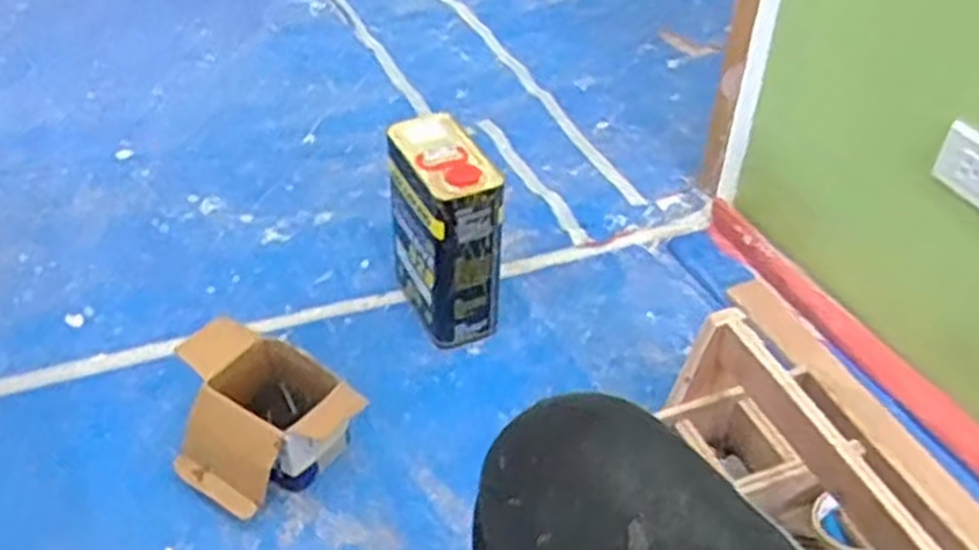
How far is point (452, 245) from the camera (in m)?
1.107
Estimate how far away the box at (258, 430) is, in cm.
102.8
